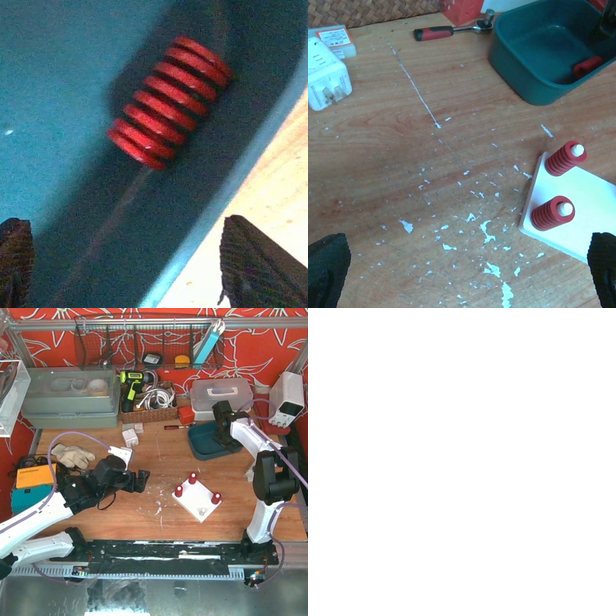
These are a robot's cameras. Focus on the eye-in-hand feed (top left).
Input: Give your best guess for how wide the spring seen at [169, 102] is. Answer in m. A rough figure will do. Reply in plain English.
Output: I'd put it at 0.03 m.
Input: I'd like the distance from the camera to the spring seen at [169, 102]. Answer in m. A rough figure will do. Reply in plain English.
Output: About 0.15 m from the camera.
Input: Give the true size of the spring seen at [169, 102] along its longest axis. Answer in m. A rough figure will do. Reply in plain English.
Output: 0.05 m, roughly.
